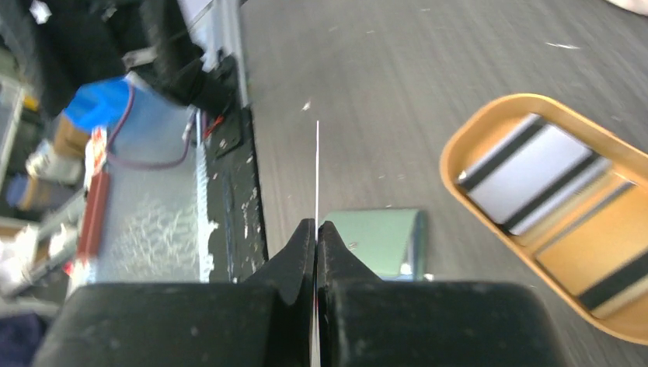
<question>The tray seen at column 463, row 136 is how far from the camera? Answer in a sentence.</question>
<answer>Judging by eye, the tray seen at column 463, row 136 is 28.9 centimetres from the camera.</answer>
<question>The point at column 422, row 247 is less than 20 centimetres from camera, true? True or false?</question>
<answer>false</answer>
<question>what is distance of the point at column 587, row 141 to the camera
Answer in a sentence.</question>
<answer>Measured from the camera, the point at column 587, row 141 is 25.3 centimetres away.</answer>
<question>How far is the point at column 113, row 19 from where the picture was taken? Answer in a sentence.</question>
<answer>The camera sees the point at column 113, row 19 at a depth of 27.7 centimetres.</answer>
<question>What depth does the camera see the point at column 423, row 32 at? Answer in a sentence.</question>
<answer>The distance between the camera and the point at column 423, row 32 comes out to 39.2 centimetres.</answer>
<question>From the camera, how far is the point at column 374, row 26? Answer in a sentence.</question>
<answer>The distance from the camera to the point at column 374, row 26 is 44.1 centimetres.</answer>
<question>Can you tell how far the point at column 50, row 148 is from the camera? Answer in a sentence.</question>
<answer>The distance between the camera and the point at column 50, row 148 comes out to 308.4 centimetres.</answer>
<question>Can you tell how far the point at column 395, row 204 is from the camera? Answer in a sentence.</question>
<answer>The distance between the lens and the point at column 395, row 204 is 35.0 centimetres.</answer>
